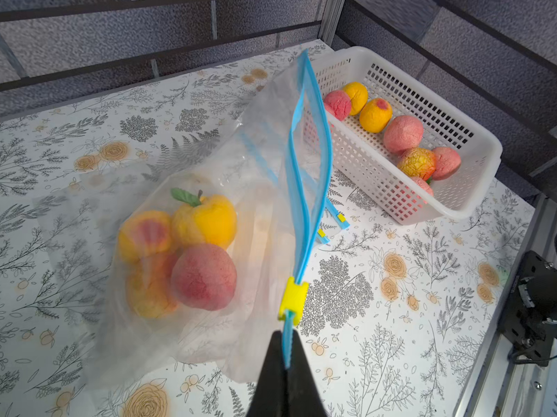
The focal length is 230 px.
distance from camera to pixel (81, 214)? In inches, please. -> It's 12.7 in away.
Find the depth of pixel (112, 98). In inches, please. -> Its depth is about 17.2 in.
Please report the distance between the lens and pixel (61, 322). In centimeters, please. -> 26.2 cm or so.
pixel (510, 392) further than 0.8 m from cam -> no
